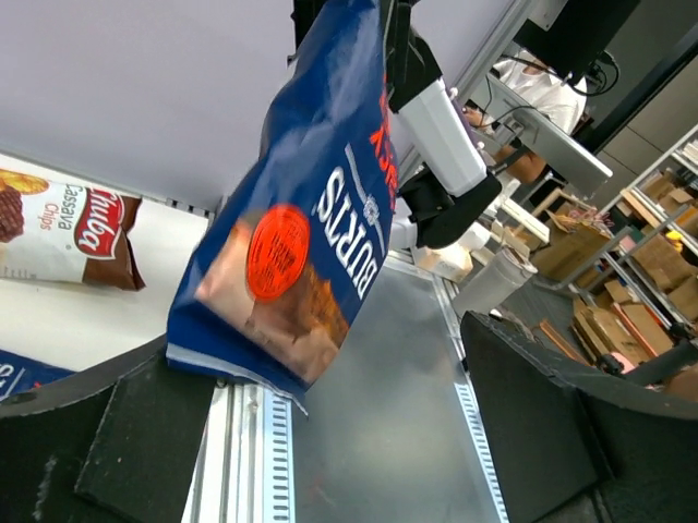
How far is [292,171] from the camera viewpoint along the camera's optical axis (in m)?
0.126

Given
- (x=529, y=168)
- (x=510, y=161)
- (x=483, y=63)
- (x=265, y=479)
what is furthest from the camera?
(x=529, y=168)

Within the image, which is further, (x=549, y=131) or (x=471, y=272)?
(x=471, y=272)

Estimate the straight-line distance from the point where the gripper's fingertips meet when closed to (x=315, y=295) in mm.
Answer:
15

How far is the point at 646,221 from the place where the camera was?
10.951ft

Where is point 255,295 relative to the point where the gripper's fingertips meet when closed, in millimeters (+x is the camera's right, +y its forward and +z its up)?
(-26, -25, 10)

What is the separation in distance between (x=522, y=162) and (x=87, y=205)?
1.360m

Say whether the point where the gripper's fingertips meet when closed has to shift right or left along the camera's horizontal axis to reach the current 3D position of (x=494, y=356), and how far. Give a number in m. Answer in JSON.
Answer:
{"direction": "right", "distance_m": 0.042}

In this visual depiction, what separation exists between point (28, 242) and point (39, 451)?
55.6cm

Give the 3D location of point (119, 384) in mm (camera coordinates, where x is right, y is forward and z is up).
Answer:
(-45, 82, -23)

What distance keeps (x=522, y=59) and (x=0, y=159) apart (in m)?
0.900

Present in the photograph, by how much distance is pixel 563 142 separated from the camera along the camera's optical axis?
0.878 meters

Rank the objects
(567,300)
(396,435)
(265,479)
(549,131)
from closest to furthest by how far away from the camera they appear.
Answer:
(265,479), (396,435), (549,131), (567,300)

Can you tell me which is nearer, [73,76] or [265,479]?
[265,479]

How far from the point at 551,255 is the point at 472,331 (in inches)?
141.49

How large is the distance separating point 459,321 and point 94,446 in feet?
3.063

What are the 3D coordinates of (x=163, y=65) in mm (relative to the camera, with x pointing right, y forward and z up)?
(-294, 659, 313)

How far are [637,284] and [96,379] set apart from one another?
388.5 centimetres

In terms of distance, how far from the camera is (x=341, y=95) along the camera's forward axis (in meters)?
0.142

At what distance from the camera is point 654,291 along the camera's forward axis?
315.9 cm

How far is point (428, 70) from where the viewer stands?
38.1 cm

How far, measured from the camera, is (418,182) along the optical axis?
0.576 metres

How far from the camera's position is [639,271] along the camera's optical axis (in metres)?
3.289

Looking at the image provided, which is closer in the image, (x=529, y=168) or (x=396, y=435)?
(x=396, y=435)

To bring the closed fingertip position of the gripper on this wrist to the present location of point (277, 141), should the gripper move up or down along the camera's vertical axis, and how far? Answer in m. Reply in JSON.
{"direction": "up", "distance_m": 0.056}

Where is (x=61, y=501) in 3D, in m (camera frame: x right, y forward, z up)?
(-0.046, 0.067, -0.037)

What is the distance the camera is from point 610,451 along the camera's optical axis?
0.219ft
